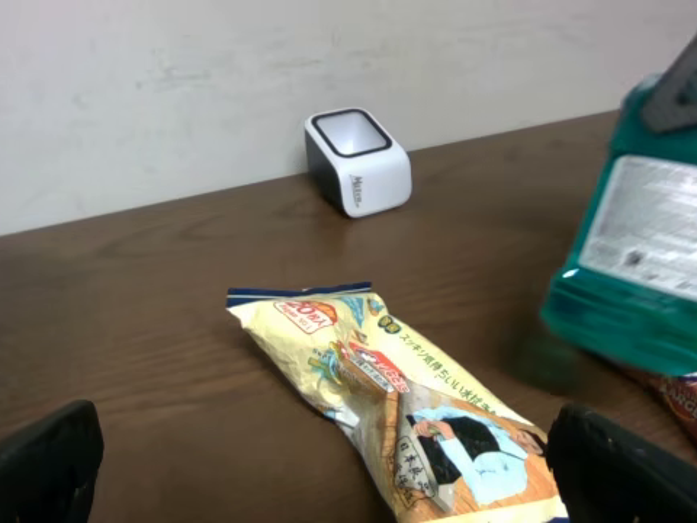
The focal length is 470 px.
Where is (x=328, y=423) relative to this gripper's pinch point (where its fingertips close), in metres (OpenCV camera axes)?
(-0.006, 0.067, 0.199)

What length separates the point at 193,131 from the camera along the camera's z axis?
1.815ft

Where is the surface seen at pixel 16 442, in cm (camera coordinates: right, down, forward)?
(-5.4, 3.0, 7.3)

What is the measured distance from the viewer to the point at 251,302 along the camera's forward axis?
297 mm

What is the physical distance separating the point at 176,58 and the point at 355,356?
1.364 ft

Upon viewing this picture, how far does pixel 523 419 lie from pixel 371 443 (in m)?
0.099

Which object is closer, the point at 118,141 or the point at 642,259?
the point at 642,259

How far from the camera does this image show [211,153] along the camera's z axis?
22.60 inches

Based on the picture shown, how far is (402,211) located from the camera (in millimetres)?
533

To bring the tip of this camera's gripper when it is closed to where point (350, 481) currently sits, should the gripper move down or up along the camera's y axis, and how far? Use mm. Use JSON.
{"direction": "down", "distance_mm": 88}

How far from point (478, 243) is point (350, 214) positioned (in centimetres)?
13.6

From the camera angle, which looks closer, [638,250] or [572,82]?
[638,250]

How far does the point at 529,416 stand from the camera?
0.296 metres

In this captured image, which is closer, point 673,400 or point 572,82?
point 673,400

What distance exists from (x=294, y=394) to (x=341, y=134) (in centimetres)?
31.9

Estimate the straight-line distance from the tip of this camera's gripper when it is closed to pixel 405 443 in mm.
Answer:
113

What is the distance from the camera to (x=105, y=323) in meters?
0.382

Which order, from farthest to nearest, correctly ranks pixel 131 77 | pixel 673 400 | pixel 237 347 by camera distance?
pixel 131 77 > pixel 237 347 > pixel 673 400

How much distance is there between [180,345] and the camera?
35.7cm

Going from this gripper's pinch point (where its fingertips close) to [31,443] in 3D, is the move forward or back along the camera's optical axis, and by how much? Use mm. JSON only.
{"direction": "back", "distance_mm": 19}

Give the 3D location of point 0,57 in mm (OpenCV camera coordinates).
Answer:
(-345, -202, 444)

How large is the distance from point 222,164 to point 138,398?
34.9 cm

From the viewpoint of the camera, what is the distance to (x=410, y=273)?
1.413 ft

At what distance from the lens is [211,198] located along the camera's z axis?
0.582 m

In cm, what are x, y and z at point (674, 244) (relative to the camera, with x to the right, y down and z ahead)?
(14.8, -0.8, 22.2)

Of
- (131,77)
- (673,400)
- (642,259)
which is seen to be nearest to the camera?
(642,259)

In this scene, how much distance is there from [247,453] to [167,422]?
2.41 inches
